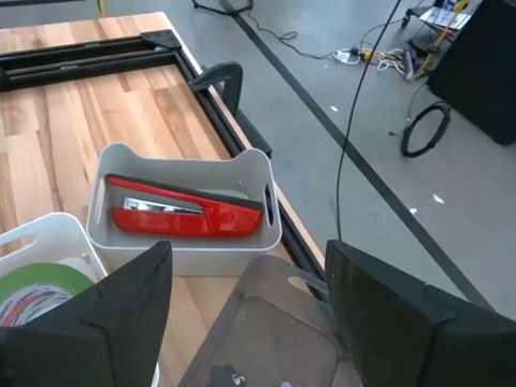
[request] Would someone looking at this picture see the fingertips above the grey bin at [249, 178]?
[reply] no
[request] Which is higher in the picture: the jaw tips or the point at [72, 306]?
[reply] the jaw tips
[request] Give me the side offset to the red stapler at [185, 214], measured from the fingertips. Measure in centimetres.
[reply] left by 5.1 cm
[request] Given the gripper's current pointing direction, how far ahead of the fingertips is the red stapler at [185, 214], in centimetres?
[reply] 27.4 cm
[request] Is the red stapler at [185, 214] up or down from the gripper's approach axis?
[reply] down
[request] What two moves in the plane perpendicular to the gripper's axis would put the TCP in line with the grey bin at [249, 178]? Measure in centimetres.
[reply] right by 2.6 cm, down by 8.0 cm
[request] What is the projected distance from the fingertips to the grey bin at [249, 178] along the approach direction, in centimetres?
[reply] 32.4 cm
